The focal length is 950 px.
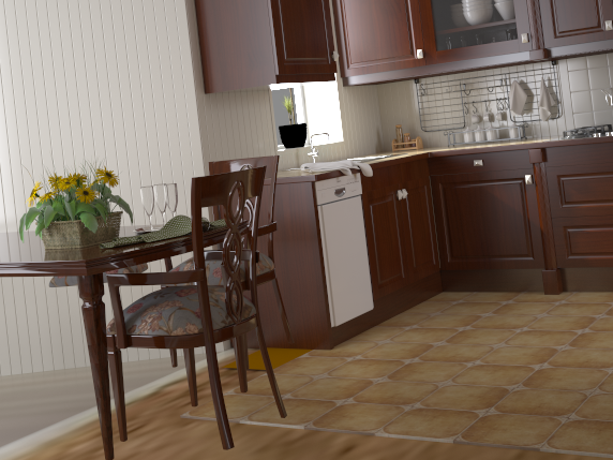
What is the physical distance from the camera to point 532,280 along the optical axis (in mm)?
5246

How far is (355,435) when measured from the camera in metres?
3.30

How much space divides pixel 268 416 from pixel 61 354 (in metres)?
1.59

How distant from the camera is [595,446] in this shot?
2.92 metres

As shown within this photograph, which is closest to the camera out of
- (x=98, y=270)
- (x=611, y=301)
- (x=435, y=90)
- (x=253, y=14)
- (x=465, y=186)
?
(x=98, y=270)

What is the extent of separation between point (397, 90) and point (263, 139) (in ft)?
4.53

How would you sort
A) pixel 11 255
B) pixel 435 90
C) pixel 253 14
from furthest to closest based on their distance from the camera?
pixel 435 90 → pixel 253 14 → pixel 11 255

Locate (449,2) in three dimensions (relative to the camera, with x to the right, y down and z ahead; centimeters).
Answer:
(82, -130, 534)

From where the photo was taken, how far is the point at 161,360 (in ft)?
15.4

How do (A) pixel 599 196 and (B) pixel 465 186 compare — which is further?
(B) pixel 465 186

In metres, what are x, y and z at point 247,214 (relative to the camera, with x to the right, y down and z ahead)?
(-0.29, -0.08, 4.63)

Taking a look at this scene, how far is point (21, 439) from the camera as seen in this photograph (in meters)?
3.70

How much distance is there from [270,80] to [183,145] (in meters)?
0.55

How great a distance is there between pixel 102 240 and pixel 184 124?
1786mm

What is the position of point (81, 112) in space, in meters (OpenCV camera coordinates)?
(-1.11, -0.58, 4.63)

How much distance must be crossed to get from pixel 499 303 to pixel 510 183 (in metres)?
0.66

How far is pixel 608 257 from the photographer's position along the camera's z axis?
4.98m

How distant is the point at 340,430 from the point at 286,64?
1.87m

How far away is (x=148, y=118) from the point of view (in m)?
4.63

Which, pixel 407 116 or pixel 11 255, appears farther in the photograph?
pixel 407 116

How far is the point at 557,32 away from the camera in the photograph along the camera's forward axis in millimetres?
5037

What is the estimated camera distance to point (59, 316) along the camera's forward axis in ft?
15.6
